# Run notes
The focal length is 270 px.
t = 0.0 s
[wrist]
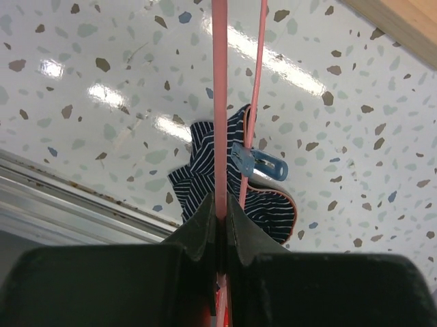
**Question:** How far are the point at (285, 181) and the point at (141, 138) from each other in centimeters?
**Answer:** Measured in 3D, the distance from the point at (285, 181) to the point at (141, 138) is 22.3 cm.

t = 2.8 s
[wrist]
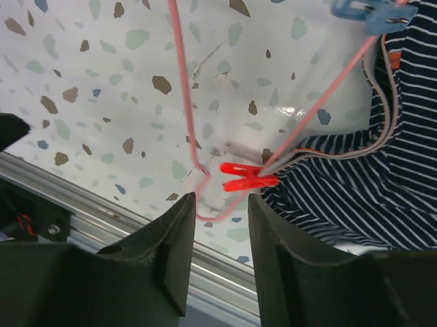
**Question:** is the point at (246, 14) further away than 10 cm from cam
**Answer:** Yes

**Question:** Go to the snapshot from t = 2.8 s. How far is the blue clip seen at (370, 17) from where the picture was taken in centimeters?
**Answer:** Seen from the camera, the blue clip seen at (370, 17) lies at a depth of 16.0 cm.

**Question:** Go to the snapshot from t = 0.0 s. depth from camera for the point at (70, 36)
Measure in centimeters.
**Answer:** The depth at the point at (70, 36) is 32.0 cm.

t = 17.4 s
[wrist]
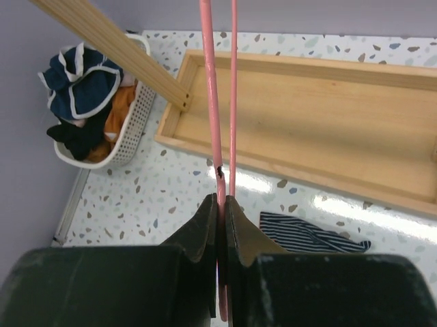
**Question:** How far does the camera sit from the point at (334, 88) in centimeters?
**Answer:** From the viewpoint of this photo, the point at (334, 88) is 53.5 cm away.

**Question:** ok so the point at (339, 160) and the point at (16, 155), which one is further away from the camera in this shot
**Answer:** Of the point at (339, 160) and the point at (16, 155), the more distant from the viewpoint is the point at (16, 155).

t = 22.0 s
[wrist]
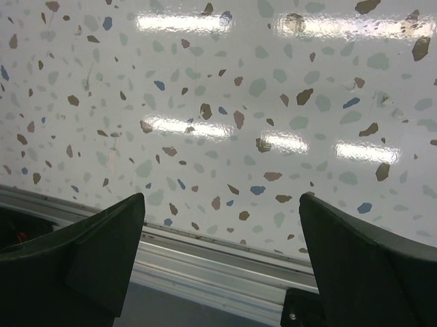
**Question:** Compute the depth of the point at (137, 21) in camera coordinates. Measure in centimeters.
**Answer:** The point at (137, 21) lies at roughly 30.2 cm from the camera.

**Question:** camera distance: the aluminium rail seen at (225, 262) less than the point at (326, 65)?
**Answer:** No

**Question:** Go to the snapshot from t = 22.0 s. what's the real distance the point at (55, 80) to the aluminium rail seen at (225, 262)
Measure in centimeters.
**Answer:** distance from the point at (55, 80) to the aluminium rail seen at (225, 262) is roughly 34.6 cm

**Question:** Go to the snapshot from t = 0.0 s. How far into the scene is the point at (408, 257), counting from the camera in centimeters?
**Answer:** Looking through the camera, the point at (408, 257) is about 49.7 cm away.

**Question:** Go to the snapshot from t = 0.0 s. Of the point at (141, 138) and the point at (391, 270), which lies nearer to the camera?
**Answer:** Of the point at (141, 138) and the point at (391, 270), nearest the camera position is the point at (391, 270).

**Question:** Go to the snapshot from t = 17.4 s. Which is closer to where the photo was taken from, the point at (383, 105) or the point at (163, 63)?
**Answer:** In the depth comparison of the point at (383, 105) and the point at (163, 63), the closer one is the point at (383, 105).

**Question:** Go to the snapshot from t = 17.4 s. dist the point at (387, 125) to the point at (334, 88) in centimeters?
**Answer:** Measured point to point, the point at (387, 125) and the point at (334, 88) are 12.2 cm apart.

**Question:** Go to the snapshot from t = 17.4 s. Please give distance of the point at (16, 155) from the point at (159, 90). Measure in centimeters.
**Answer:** In the real scene, the point at (16, 155) and the point at (159, 90) are separated by 40.5 cm, point to point.

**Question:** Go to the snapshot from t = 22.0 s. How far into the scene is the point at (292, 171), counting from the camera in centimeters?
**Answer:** From where the picture was taken, the point at (292, 171) is about 30.8 cm away.

